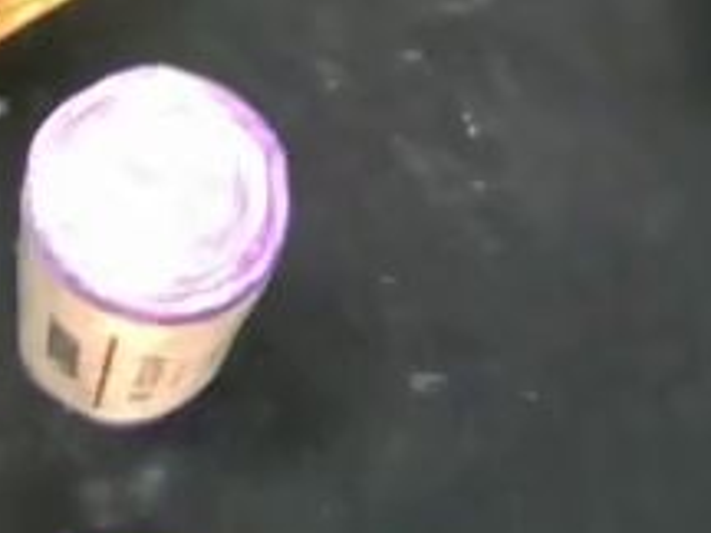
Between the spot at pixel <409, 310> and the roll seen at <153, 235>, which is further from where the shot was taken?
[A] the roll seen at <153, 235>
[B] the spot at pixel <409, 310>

[B] the spot at pixel <409, 310>

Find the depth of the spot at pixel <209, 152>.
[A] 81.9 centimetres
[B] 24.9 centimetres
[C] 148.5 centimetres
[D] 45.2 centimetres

[B] 24.9 centimetres

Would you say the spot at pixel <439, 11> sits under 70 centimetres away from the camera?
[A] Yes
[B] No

[A] Yes

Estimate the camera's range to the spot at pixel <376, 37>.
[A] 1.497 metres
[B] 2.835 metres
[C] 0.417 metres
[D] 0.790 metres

[C] 0.417 metres

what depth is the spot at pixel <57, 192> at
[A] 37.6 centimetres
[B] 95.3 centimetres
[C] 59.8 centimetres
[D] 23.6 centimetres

[D] 23.6 centimetres

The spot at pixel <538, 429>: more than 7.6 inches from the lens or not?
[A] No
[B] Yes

[B] Yes

